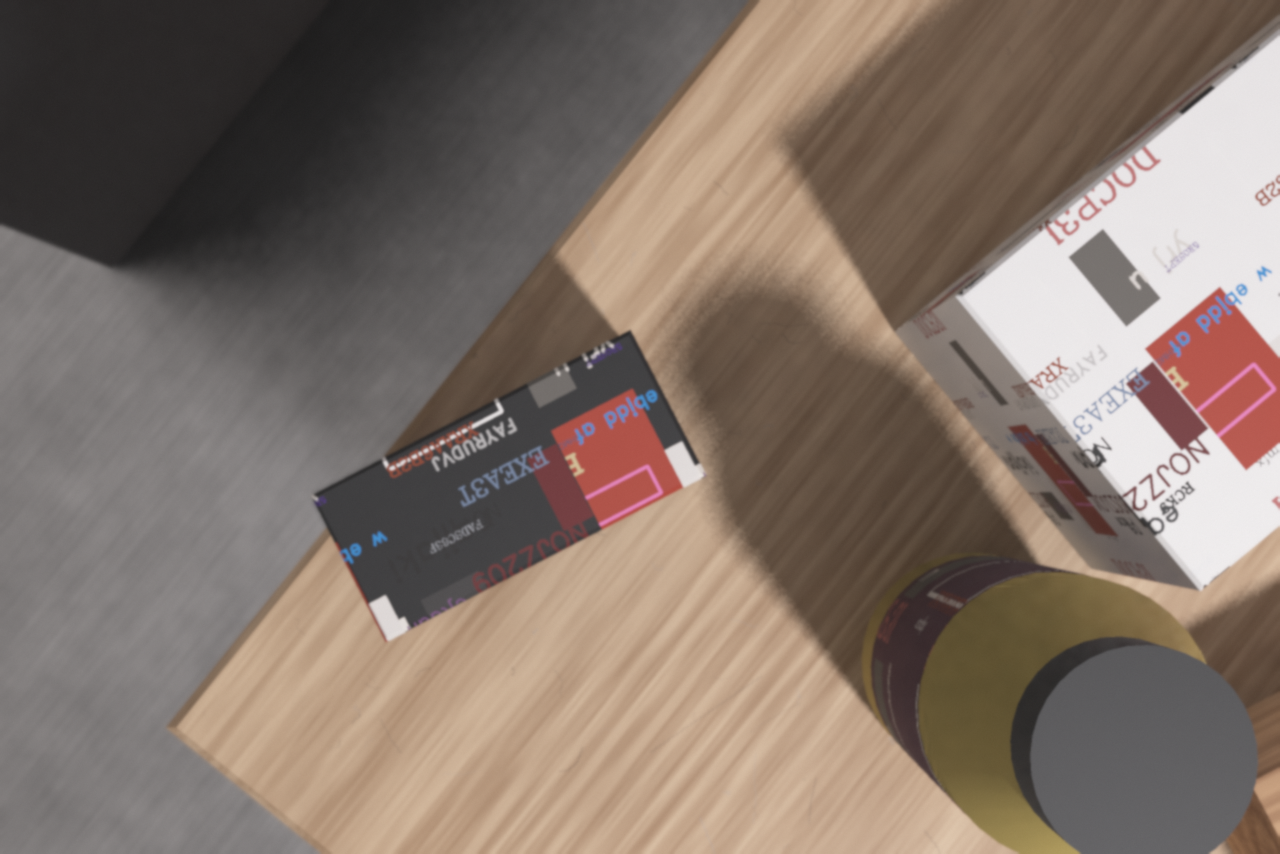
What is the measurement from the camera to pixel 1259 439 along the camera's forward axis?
0.29 m

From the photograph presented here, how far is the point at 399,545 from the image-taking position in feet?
0.99

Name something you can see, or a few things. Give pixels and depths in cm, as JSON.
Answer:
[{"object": "box", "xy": [508, 485], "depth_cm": 30.3}]

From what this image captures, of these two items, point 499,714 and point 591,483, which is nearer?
point 591,483

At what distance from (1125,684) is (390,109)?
991 mm

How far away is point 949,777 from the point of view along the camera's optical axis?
27.2 centimetres

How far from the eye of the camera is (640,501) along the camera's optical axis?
303mm

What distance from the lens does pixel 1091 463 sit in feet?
0.96

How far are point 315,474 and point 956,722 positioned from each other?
93.3 cm

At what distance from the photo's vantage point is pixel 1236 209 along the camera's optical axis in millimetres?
290

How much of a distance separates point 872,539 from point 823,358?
1.49 inches

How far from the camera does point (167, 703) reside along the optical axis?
1.16 m

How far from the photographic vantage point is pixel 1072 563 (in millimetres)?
361

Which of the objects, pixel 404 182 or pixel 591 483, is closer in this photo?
pixel 591 483

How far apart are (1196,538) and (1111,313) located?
3.9 cm

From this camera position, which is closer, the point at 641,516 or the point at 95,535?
the point at 641,516

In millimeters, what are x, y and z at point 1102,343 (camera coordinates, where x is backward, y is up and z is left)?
(-289, 14, -75)

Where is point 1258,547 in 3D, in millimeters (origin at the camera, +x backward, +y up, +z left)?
(-361, -24, -125)
